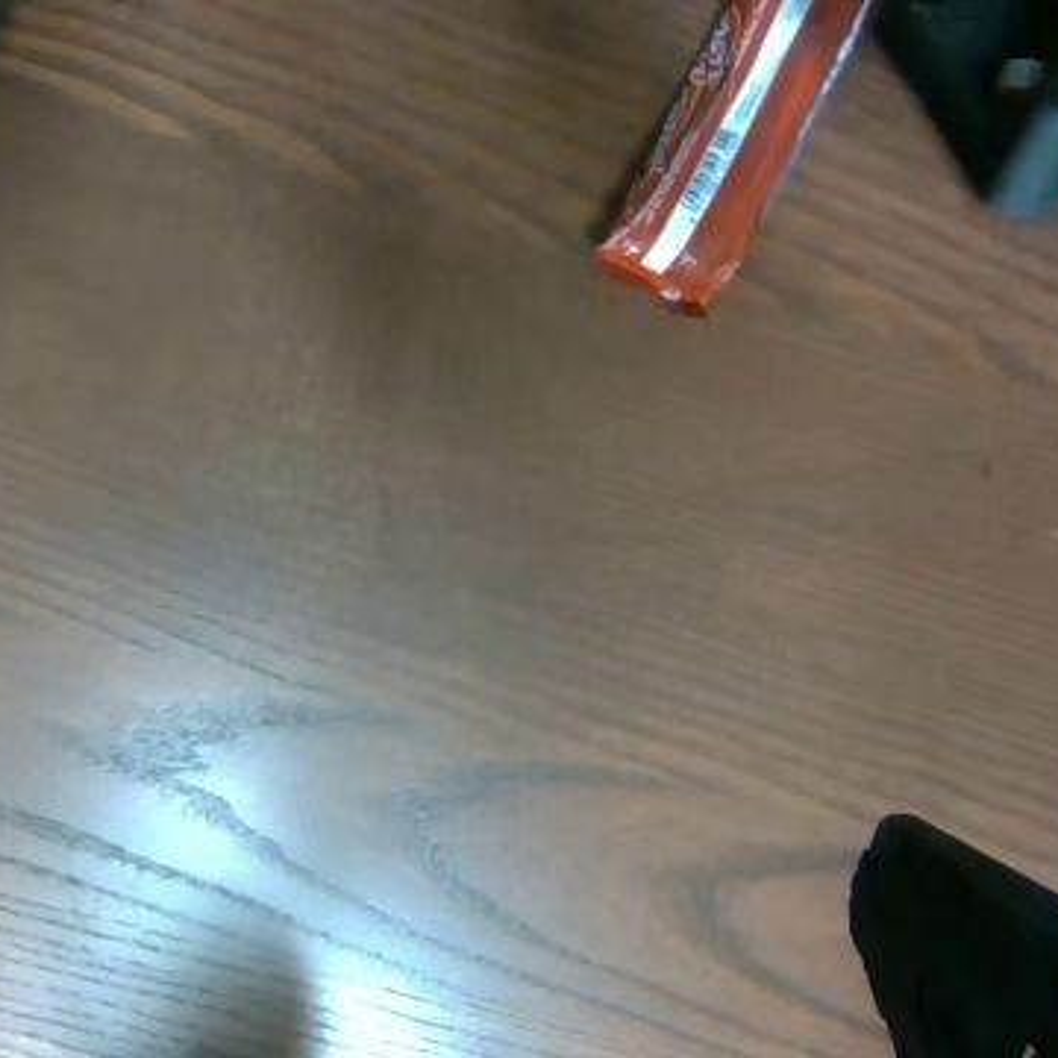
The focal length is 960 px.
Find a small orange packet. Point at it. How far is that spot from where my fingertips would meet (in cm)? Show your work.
Where the fingertips would meet: at (386, 869), depth ~ 9.5 cm
Small orange packet: at (780, 45), depth ~ 32.3 cm
Ahead = object depth - fingertip depth = 32.3 - 9.5 = 22.8 cm
Right of the fingertips ~ 13.2 cm
Down from the fingertips ~ -19.9 cm
Straight-line distance = sqrt(ahead**2 + right**2 + down**2) = sqrt(22.8**2 + 13.2**2 + (-19.9)**2) = 33.0 cm
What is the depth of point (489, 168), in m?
0.35
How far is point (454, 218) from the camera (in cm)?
35.0
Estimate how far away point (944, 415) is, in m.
0.36
